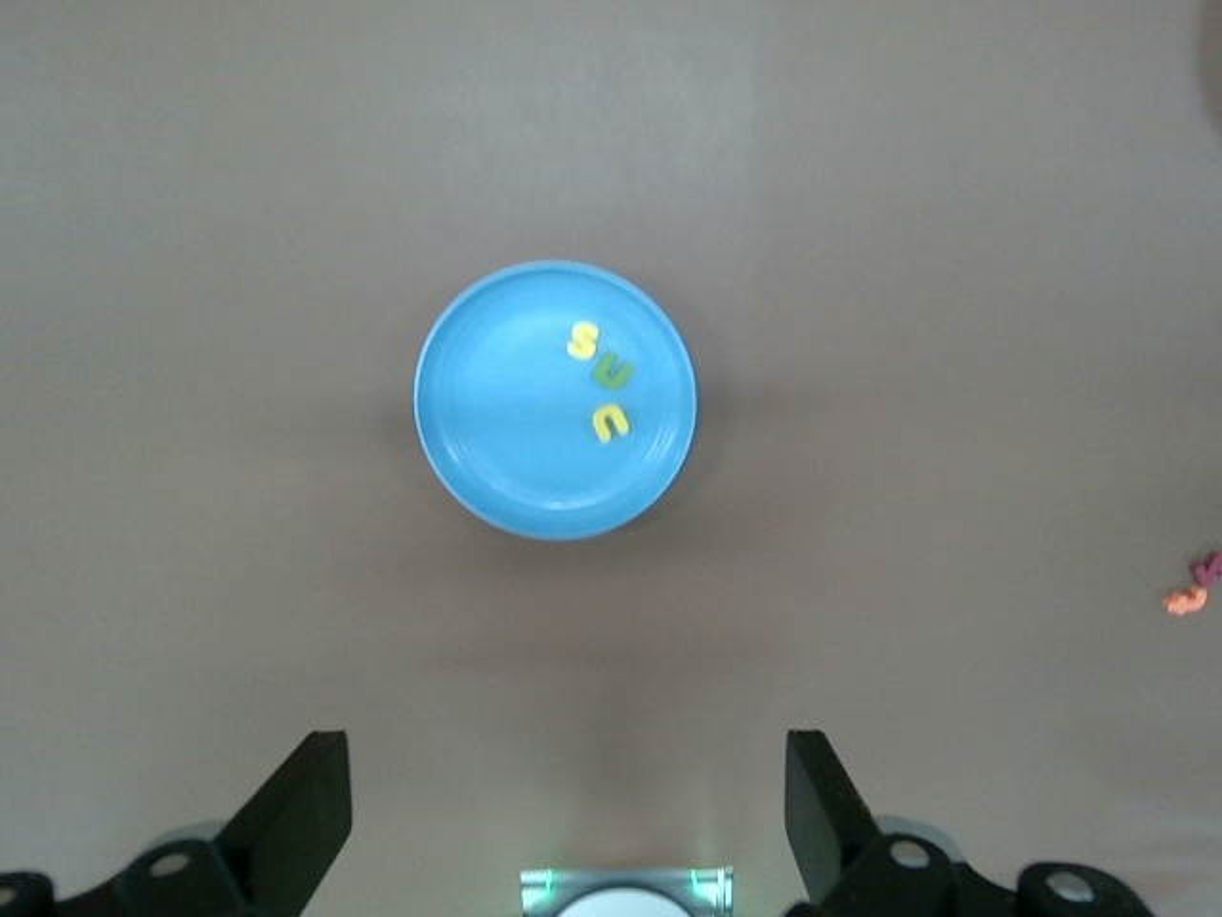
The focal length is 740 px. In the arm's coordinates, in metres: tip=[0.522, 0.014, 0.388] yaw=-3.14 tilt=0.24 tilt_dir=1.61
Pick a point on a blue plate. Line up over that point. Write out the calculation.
Blue plate: at (554, 373)
Where the gripper would land: (596, 380)
Offset right in the picture ≈ -0.029 m
Offset up in the picture ≈ 0.005 m
Picture right, in the arm's axes = (cos(yaw), sin(yaw)) = (cos(-3.14), sin(-3.14)) = (-1.000, -0.002)
Picture up, in the arm's axes = (-sin(yaw), cos(yaw)) = (0.002, -1.000)
Move = offset right · picture right + offset up · picture up = -0.029 · (-1.000, -0.002) + 0.005 · (0.002, -1.000) = (0.029, -0.005) m
Goal = tip + move = (0.522, 0.014) + (0.029, -0.005) = (0.551, 0.009) m
Distance to move = √(0.029² + (-0.005)²) = 0.029 m
Lined up before moving (within 0.02 m)? 0.029 ≥ 0.02, so no
